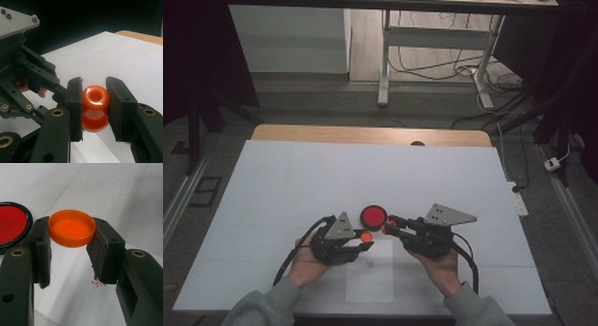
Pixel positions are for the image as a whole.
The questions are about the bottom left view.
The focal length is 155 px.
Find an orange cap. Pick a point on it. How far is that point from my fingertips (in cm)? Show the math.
Where the fingertips would meet: at (65, 238), depth ≈ 10.8 cm
Orange cap: at (72, 227), depth ≈ 8.5 cm
Ahead = object depth - fingertip depth = 8.5 - 10.8 = -2.3 cm
Right of the fingertips ≈ 0.3 cm
Down from the fingertips ≈ -0.5 cm
Straight-line distance = √(ahead² + right² + down²) = √((-2.3)² + 0.3² + (-0.5)²) = 2.4 cm
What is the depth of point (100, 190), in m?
0.221
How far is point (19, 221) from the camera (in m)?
0.178
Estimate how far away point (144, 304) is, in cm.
5.4
